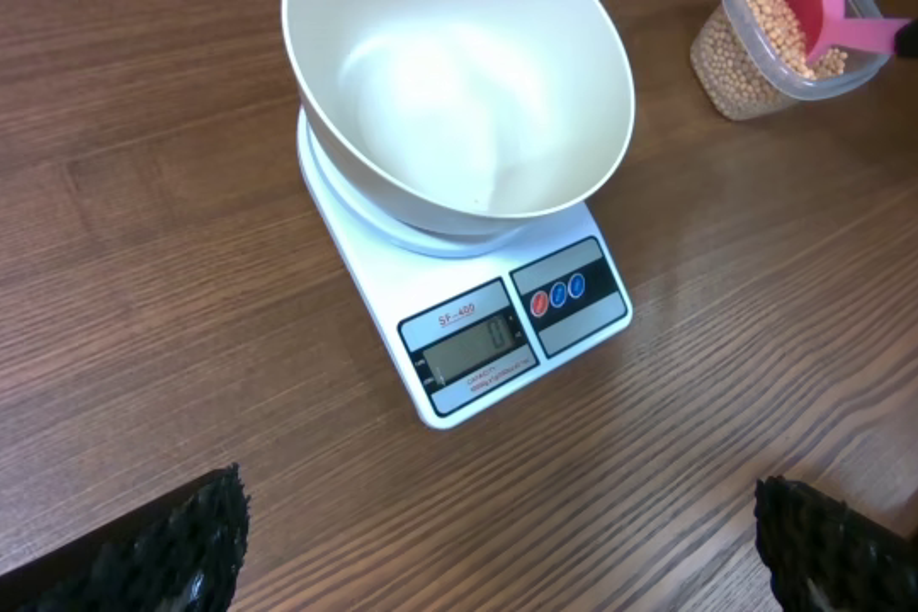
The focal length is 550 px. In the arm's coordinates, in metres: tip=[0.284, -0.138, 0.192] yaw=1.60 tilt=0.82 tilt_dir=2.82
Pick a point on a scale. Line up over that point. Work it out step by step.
Scale: at (531, 323)
Going straight down, the gripper lands at: (371, 485)
Offset right in the image ≈ 0.081 m
Offset up in the image ≈ 0.090 m
Image right, in the arm's axes = (cos(yaw), sin(yaw)) = (cos(1.60), sin(1.60)) = (-0.029, 1.000)
Image up, in the arm's axes = (-sin(yaw), cos(yaw)) = (-1.000, -0.029)
Move = offset right × image right + offset up × image up = 0.081 × (-0.029, 1.000) + 0.090 × (-1.000, -0.029) = (-0.092, 0.078) m
New position = tip + move = (0.284, -0.138) + (-0.092, 0.078) = (0.192, -0.060) m
Distance to move = √((-0.092)² + 0.078²) = 0.121 m
Already lined up (within 0.02 m)? 0.121 ≥ 0.02, so no
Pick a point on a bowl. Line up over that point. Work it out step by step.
Bowl: at (478, 138)
Going straight down, the gripper lands at: (371, 485)
Offset right in the image ≈ 0.040 m
Offset up in the image ≈ 0.189 m
Image right, in the arm's axes = (cos(yaw), sin(yaw)) = (cos(1.60), sin(1.60)) = (-0.029, 1.000)
Image up, in the arm's axes = (-sin(yaw), cos(yaw)) = (-1.000, -0.029)
Move = offset right × image right + offset up × image up = 0.040 × (-0.029, 1.000) + 0.189 × (-1.000, -0.029) = (-0.190, 0.035) m
New position = tip + move = (0.284, -0.138) + (-0.190, 0.035) = (0.094, -0.103) m
Distance to move = √((-0.190)² + 0.035²) = 0.193 m
Already lined up (within 0.02 m)? 0.193 ≥ 0.02, so no
